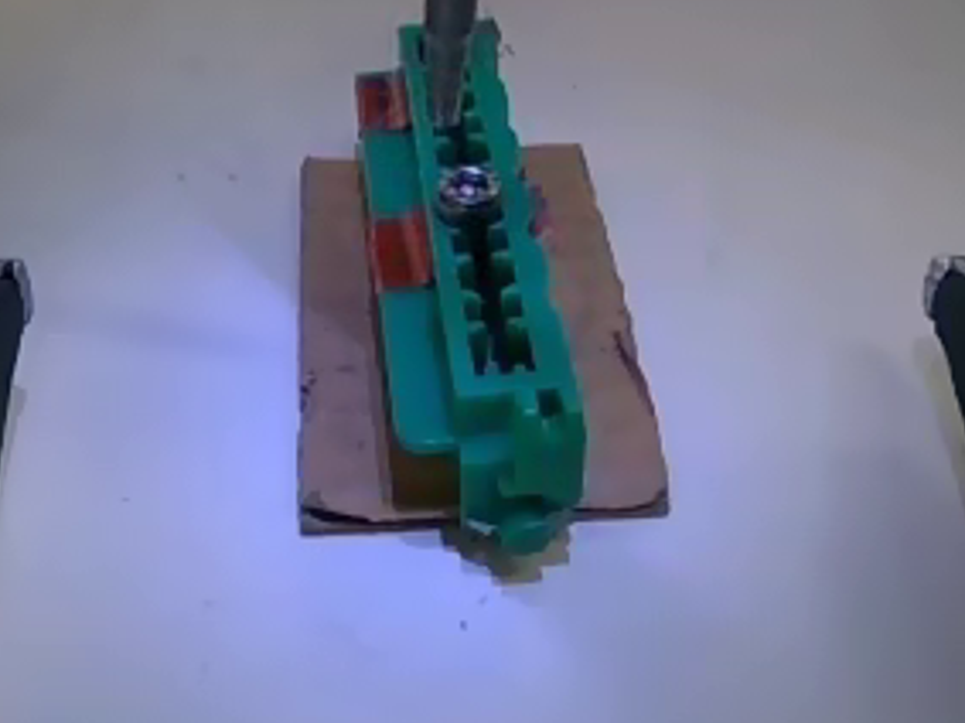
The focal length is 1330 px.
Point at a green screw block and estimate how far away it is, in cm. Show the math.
Pixel: (482, 370)
Opposite edges: (379, 305), (547, 277)
Size in pixels = √((547 - 379)² + (305 - 277)²) = 170 px
Real size ≈ 1.3 cm
Depth = focal length · real size / size in pixels = 1330 · 1.3 / 170 = 10.2 cm
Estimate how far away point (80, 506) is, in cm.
10.0
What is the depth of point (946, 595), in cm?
9.3
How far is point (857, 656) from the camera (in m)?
0.090
